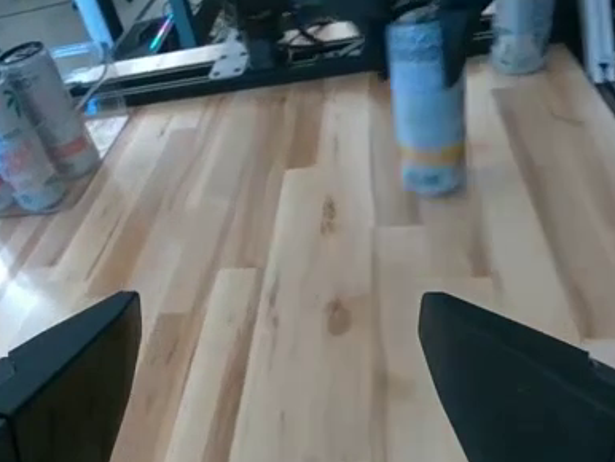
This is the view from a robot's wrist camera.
> Please work out how wide the white soda can near (426, 101) is. Give it in cm.
5.2 cm
